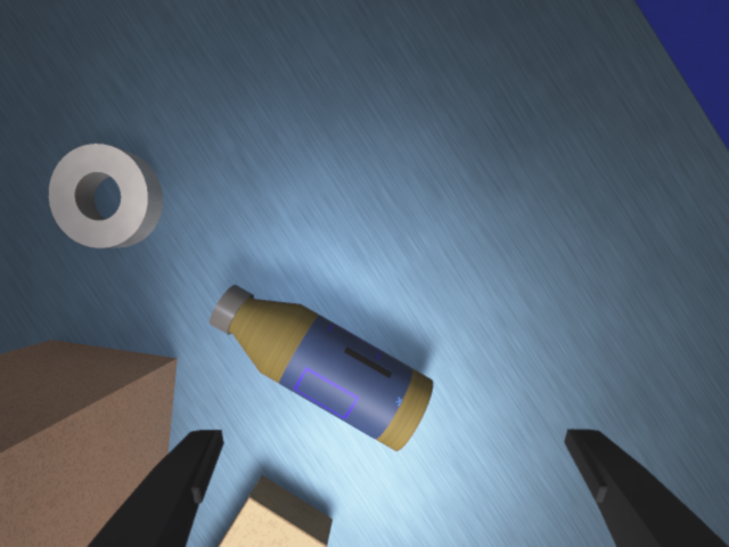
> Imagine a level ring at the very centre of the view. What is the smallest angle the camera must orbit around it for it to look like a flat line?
~85 deg
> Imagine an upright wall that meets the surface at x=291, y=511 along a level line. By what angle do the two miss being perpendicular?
~90 deg
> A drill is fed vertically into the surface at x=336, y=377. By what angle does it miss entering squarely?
~9 deg
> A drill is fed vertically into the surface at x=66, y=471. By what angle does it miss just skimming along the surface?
~0 deg
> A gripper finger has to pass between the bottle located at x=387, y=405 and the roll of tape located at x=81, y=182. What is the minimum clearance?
~0.076 m
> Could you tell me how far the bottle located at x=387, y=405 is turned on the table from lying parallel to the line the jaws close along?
~30 deg
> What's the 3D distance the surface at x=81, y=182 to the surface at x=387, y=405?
~0.247 m
